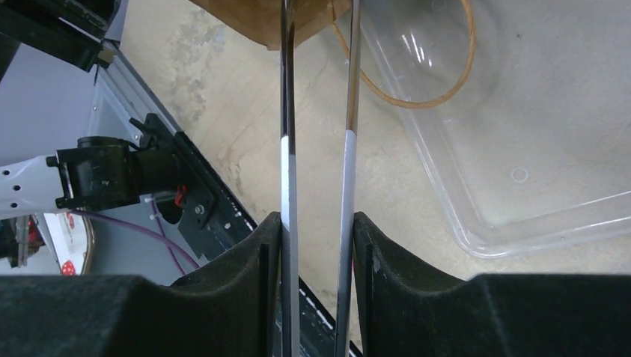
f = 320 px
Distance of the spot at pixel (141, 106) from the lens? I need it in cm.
I'd say 53.9 cm.

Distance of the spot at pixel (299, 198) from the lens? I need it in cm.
I'd say 36.4 cm.

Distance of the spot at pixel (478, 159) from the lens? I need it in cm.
I'd say 24.7 cm.

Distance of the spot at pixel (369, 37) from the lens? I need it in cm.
I'd say 28.6 cm.

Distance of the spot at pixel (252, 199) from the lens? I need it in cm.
I'd say 41.1 cm.

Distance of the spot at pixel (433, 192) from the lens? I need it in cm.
I'd say 27.1 cm.

